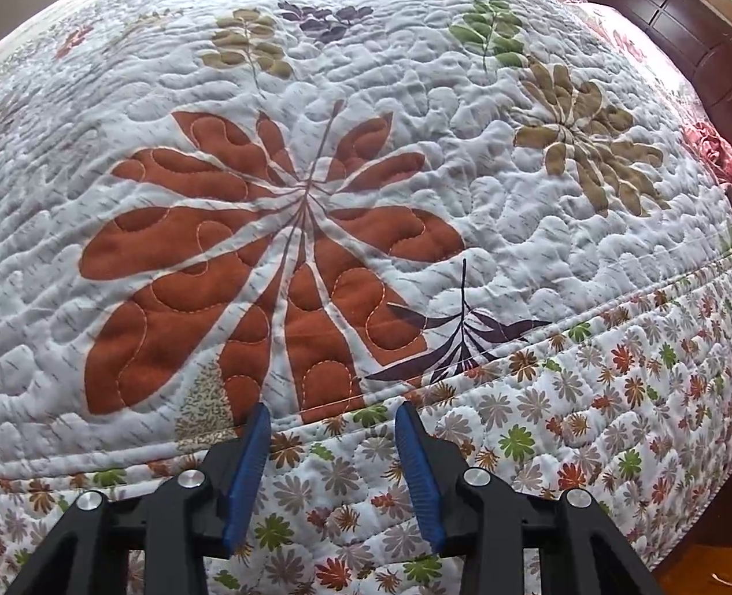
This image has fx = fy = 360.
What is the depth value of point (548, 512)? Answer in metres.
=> about 0.067 metres
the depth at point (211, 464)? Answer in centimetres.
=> about 7.7 centimetres
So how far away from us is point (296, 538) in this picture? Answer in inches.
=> about 3.9 inches
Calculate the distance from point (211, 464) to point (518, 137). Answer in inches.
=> about 8.2 inches
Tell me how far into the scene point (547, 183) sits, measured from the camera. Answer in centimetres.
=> about 16.8 centimetres
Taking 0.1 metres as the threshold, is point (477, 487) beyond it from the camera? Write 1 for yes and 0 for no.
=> 0
